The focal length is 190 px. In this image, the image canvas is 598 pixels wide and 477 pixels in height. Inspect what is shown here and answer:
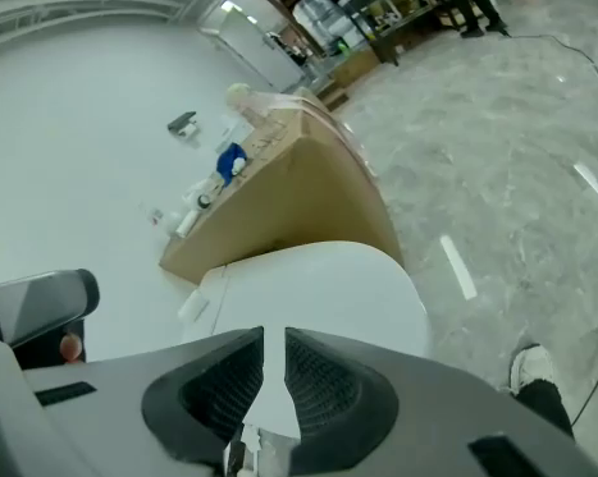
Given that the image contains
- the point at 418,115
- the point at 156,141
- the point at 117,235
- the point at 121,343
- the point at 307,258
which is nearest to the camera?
the point at 307,258

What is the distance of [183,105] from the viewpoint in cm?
121.7

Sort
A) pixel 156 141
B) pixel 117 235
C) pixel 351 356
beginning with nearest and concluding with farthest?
pixel 351 356, pixel 117 235, pixel 156 141

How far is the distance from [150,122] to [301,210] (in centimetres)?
126.2

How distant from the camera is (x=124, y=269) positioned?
601 millimetres

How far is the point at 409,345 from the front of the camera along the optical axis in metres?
0.234

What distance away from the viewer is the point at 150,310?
63.0 cm

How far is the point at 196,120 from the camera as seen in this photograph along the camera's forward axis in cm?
127.3

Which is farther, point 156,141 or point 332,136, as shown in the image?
point 156,141

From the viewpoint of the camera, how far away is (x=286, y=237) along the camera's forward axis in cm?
52.7

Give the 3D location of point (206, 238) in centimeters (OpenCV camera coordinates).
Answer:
(-28.2, 0.0, 55.2)

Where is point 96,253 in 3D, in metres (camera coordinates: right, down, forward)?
(-0.789, 0.064, 0.521)

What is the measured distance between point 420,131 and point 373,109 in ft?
2.278

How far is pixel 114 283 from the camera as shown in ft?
1.802

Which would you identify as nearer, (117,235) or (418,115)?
(117,235)

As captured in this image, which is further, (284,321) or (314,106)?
(314,106)

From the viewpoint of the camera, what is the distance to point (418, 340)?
0.231m

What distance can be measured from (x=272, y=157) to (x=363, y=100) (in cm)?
197.4

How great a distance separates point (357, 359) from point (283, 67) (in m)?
4.610

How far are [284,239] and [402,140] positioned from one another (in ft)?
3.574

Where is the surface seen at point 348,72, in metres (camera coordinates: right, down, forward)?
(0.712, -2.145, 2.054)

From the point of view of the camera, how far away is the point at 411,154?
0.992m

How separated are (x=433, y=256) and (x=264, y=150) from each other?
701mm
